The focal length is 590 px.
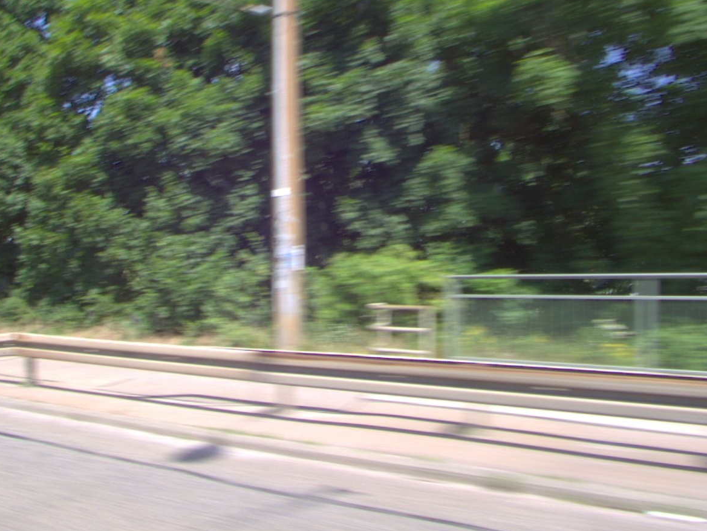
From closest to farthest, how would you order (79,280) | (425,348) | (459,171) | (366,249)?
(425,348) < (459,171) < (366,249) < (79,280)

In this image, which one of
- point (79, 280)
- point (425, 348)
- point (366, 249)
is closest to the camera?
point (425, 348)

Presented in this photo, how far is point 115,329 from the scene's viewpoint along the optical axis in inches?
484

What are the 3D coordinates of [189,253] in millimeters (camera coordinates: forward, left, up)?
(11923, 3394, 229)

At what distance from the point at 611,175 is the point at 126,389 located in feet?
27.0

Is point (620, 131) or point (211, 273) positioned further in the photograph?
point (211, 273)

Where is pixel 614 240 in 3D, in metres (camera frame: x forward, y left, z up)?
(12.48, -5.06, 0.47)

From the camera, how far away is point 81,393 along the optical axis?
7.32m

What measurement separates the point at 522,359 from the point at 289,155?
510 centimetres

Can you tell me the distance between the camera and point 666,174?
1040cm

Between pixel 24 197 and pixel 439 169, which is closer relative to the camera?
pixel 439 169

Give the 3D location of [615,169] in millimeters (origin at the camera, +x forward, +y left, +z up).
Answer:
(10796, -4379, 1555)

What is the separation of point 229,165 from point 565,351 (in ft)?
23.8

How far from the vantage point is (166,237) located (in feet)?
42.4

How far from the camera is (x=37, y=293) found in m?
14.1

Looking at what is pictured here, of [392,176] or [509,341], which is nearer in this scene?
[509,341]

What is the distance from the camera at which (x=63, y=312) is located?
13.3 m

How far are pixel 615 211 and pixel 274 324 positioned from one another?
613 cm

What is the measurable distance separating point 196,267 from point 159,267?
2.51 ft

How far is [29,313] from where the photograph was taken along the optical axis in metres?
13.9

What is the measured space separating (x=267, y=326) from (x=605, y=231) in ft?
23.2

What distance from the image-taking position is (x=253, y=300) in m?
11.3

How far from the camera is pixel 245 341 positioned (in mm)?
10476
